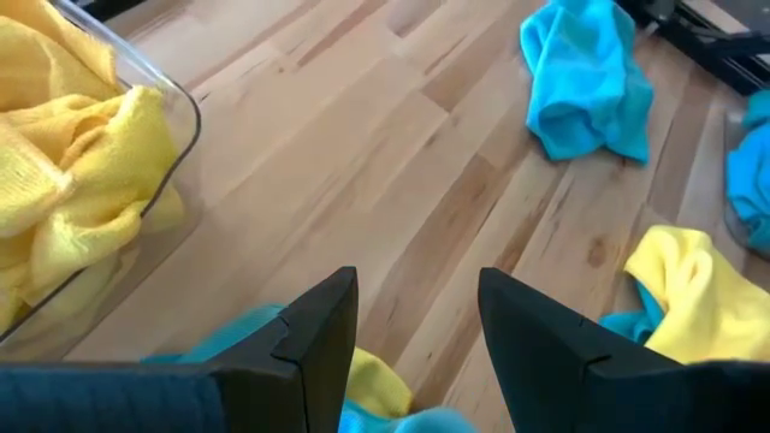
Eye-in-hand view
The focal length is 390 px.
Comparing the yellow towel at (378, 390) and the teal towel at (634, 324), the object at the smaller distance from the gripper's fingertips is the yellow towel.
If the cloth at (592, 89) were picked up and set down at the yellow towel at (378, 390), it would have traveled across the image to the left.
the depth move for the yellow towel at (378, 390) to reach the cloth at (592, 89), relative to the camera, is farther
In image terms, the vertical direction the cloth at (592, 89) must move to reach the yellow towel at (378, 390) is down.
